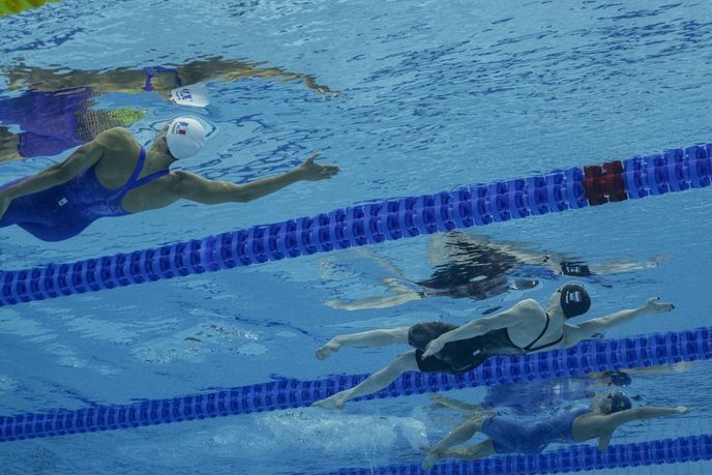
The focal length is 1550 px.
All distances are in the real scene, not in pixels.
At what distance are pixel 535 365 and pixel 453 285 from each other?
118 inches

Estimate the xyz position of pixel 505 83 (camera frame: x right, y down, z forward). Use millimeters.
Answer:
(1193, -1230, 12347)

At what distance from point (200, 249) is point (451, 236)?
571cm

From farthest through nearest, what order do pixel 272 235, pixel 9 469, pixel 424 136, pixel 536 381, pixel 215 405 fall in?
pixel 9 469, pixel 536 381, pixel 215 405, pixel 424 136, pixel 272 235

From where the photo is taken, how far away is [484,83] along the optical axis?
1233cm

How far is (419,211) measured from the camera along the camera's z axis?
34.5ft

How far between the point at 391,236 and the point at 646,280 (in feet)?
32.0

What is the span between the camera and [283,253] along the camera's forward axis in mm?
11094

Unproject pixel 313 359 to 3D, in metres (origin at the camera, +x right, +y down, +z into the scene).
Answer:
(-0.65, 1.86, 23.56)

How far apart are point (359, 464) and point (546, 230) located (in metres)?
17.1

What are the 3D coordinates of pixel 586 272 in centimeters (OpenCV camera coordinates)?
(285, 44, 1916)

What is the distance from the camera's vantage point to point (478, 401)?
27978 millimetres

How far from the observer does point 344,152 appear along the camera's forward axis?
1388 centimetres

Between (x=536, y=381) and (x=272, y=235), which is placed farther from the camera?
(x=536, y=381)

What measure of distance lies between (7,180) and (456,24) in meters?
4.78

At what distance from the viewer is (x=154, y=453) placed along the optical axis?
103 ft

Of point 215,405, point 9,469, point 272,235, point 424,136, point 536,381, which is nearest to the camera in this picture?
point 272,235

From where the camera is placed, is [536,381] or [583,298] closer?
[583,298]

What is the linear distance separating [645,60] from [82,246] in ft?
23.3

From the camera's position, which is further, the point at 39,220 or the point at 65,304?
the point at 65,304

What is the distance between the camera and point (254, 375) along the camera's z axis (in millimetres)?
24573

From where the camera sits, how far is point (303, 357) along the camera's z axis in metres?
23.4

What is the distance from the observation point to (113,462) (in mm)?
32395
